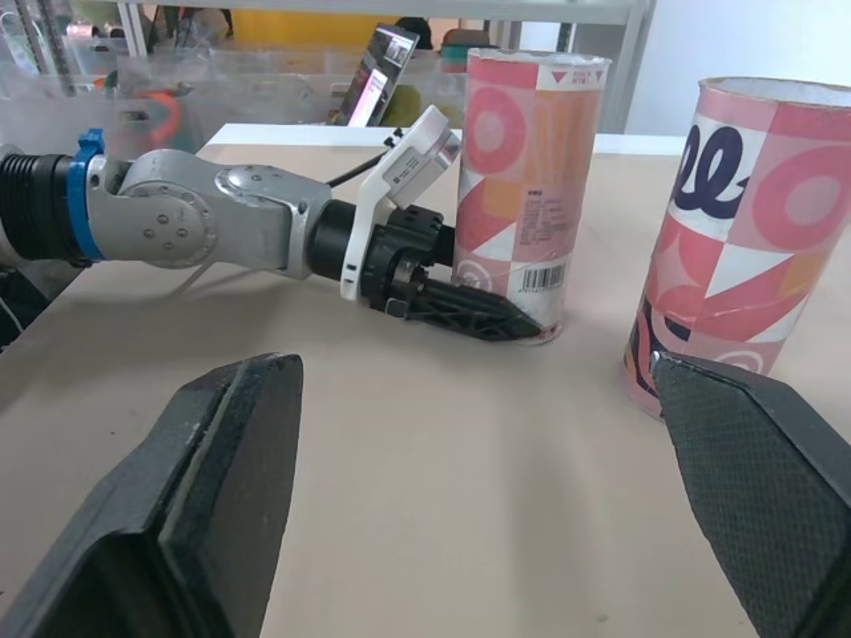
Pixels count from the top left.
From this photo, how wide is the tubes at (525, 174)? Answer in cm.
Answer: about 6.2 cm
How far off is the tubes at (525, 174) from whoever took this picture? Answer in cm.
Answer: about 24.6 cm
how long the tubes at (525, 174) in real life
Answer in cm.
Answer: about 11.7 cm
